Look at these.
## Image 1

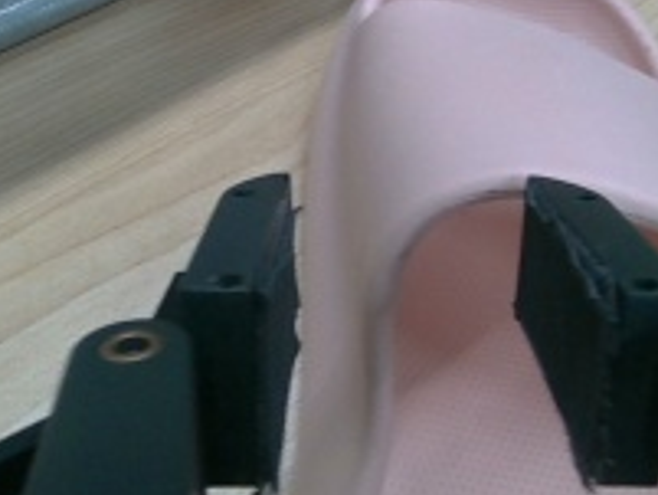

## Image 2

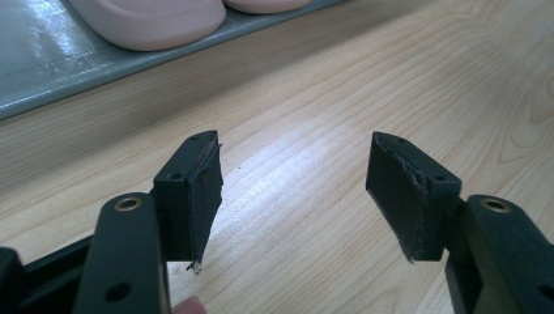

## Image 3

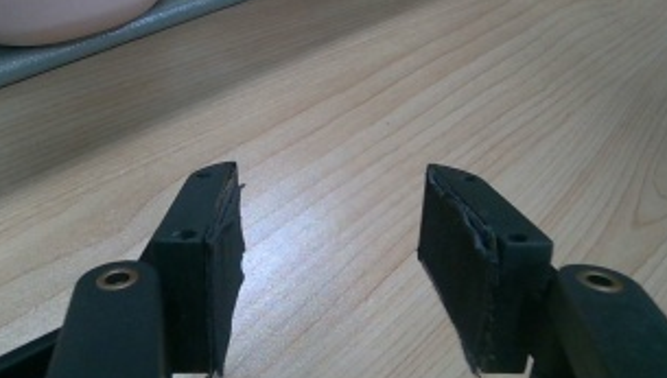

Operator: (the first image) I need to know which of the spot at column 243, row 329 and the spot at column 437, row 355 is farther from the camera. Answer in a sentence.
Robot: The spot at column 437, row 355 is the more distant one.
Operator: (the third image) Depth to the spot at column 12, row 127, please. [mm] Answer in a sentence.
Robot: I'd say 163 mm.
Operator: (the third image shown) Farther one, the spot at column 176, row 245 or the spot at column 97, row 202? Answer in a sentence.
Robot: The spot at column 97, row 202 is the more distant one.
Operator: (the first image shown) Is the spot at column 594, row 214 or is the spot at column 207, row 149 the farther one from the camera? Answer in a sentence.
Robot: The spot at column 207, row 149 lies farther out.
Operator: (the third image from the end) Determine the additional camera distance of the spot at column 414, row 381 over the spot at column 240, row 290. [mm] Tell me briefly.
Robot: About 99 mm.
